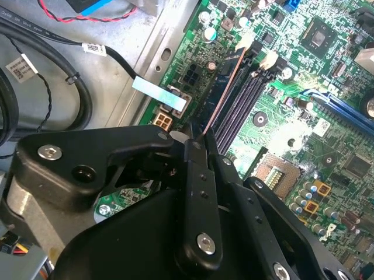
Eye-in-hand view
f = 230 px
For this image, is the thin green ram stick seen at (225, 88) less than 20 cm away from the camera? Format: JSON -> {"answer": true}
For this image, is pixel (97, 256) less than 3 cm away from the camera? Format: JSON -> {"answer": false}
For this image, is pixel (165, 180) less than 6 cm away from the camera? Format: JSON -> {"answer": false}
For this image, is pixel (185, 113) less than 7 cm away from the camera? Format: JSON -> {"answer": false}
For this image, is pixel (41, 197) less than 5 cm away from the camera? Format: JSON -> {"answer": false}
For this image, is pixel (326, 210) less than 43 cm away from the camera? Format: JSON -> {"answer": true}
